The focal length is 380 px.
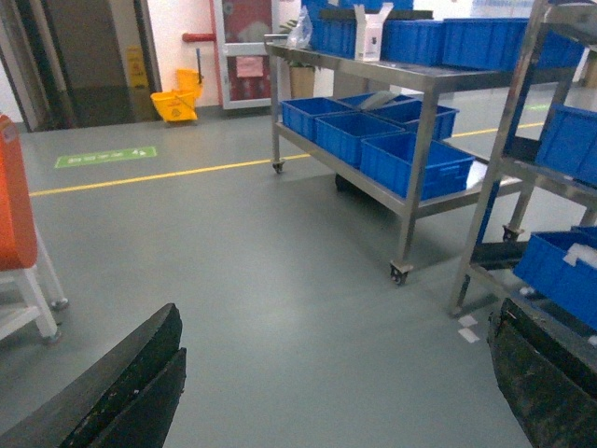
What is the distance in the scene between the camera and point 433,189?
5.146ft

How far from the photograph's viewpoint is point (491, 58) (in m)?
1.43

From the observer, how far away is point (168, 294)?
1.65 m

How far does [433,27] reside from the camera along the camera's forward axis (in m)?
1.58

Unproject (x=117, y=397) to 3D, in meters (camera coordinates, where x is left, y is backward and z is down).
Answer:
(0.037, -0.073, 0.032)

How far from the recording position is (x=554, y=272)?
1.22 meters

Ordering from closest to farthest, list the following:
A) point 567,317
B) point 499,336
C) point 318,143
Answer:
point 499,336 < point 567,317 < point 318,143

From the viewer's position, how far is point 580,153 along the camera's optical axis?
103.0 cm

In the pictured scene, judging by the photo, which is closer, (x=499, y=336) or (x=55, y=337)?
(x=499, y=336)

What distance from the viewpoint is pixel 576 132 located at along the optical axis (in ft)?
3.40

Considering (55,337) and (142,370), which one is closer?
(142,370)

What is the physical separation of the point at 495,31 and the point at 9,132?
166.5 cm

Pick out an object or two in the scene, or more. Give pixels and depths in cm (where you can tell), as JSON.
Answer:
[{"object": "grey-green floor", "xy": [261, 279]}, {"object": "orange-and-white cart", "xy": [18, 243], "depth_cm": 107.3}]

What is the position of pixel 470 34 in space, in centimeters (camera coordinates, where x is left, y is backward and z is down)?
(-64.7, -149.3, -79.0)

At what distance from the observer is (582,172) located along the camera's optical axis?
1027 mm

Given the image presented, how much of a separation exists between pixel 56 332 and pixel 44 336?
0.04 meters

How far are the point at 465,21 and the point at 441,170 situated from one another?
1.952 ft
